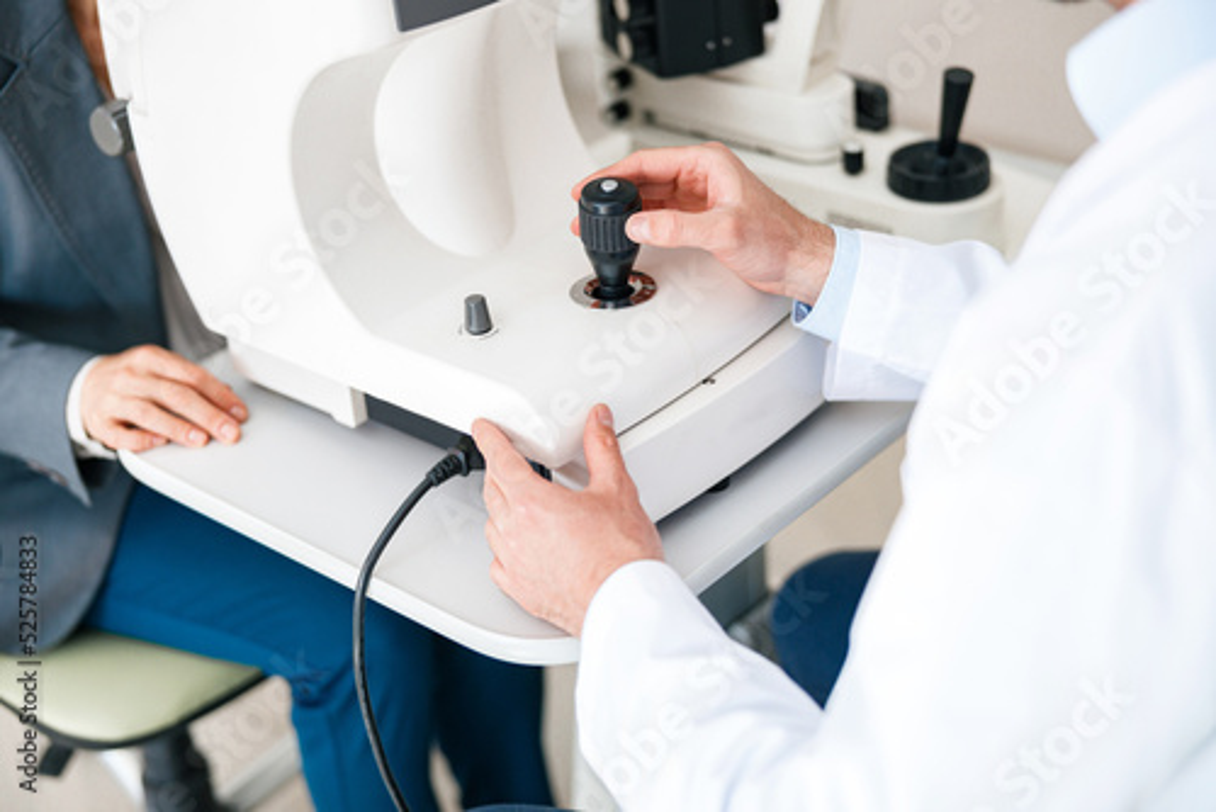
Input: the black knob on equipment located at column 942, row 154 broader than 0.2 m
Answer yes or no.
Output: No.
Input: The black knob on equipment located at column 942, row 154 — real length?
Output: 0.12 m, roughly.
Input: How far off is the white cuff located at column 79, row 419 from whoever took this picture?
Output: I'd estimate 1.61 m.
